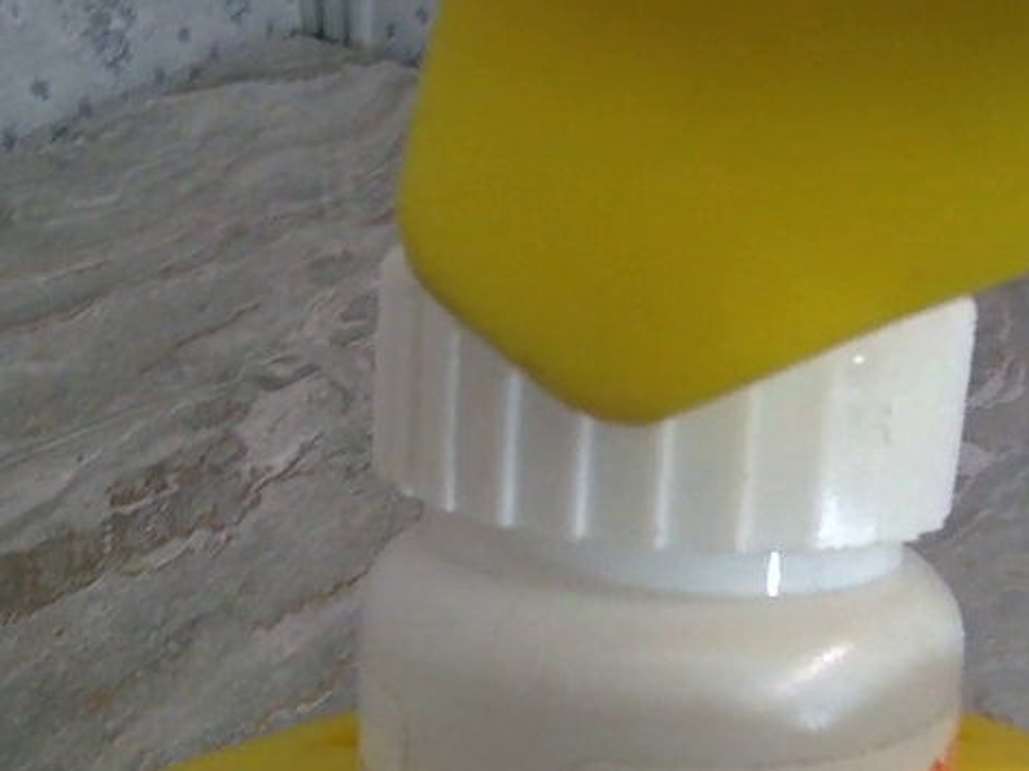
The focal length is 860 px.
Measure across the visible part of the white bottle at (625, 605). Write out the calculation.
True size: about 4.1 cm
Edge pixels: (365, 596), (959, 617)
Size in pixels = sqrt((959 - 365)^2 + (617 - 596)^2) = 594 px
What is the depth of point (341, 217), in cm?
45.3
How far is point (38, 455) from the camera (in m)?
0.304
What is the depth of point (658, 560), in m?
0.051
